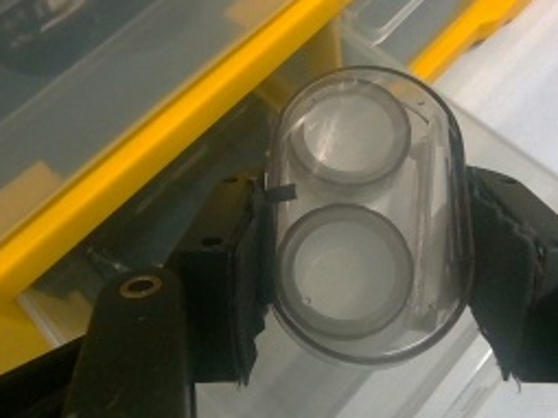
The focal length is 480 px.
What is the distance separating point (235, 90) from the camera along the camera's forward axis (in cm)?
12.9

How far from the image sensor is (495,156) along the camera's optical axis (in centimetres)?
22.8

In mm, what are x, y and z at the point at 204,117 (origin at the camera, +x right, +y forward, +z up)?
(-19, 127, 24)

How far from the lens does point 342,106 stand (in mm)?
88

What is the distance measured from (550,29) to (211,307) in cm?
26.8

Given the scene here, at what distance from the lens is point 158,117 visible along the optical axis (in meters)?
0.122

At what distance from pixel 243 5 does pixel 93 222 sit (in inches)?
2.58

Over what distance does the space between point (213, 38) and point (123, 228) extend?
0.143m

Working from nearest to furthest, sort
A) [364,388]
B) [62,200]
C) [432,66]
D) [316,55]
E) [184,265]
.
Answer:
[184,265]
[62,200]
[316,55]
[364,388]
[432,66]

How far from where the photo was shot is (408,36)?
20.1cm

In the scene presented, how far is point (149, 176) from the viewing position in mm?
127

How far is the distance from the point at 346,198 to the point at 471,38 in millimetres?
196

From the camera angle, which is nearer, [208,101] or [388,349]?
[388,349]

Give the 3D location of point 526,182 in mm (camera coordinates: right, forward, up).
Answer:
(120, 219, 13)

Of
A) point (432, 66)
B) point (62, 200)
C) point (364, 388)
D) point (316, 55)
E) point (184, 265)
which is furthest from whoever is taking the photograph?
point (432, 66)

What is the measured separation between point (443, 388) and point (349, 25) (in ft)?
0.347

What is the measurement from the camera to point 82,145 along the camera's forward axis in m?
0.111

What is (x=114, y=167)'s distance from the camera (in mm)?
119

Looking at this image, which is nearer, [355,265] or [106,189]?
[355,265]

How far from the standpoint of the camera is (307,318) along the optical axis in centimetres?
8.3

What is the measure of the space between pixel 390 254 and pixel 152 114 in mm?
70

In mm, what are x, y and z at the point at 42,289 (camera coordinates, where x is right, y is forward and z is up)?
(-62, 131, -21)
